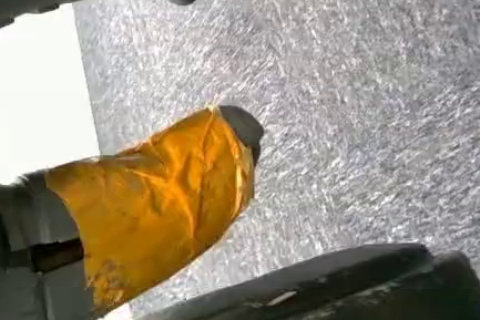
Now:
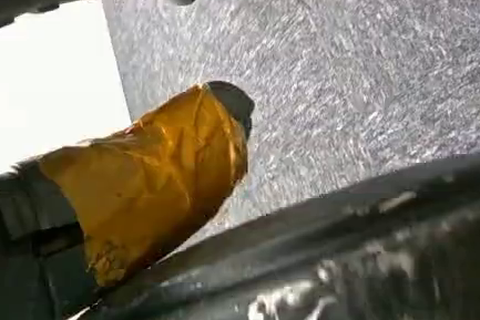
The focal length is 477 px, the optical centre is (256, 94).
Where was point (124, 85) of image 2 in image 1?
[95, 119]
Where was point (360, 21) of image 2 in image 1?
[326, 71]
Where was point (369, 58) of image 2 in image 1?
[334, 106]
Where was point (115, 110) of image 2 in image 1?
[85, 143]
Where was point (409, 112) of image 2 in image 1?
[370, 159]
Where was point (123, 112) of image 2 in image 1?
[92, 145]
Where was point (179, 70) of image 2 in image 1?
[150, 106]
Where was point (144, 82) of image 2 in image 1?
[115, 116]
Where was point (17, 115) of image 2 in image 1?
out of view
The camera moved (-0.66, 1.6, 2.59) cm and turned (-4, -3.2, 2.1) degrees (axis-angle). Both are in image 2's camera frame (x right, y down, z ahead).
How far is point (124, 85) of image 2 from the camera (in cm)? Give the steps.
Same point in image 1: (95, 119)
Lens distortion: small
With the camera's turn undone = (95, 119) rotated by (4, 3.2, -2.1) degrees = (125, 91)
Shift in y = 91 - 85 = 6 px, too small to triangulate
Depth: about 139.1 cm
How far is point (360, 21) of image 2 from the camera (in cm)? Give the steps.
Same point in image 1: (326, 71)
Lens distortion: small
With the camera's turn undone = (326, 71) rotated by (4, 3.2, -2.1) degrees = (352, 34)
Shift in y = 34 - 21 = 13 px
Pixels from centre = 34 - 94 = -60 px
Depth = (focal length * move down - pixels from centre * move ahead) / shift = (477 * 1.6 - (-60) * 2.59) / 13 = (763.2 - (-155.4)) / 13 = 918.6 / 13 = 70.7 cm
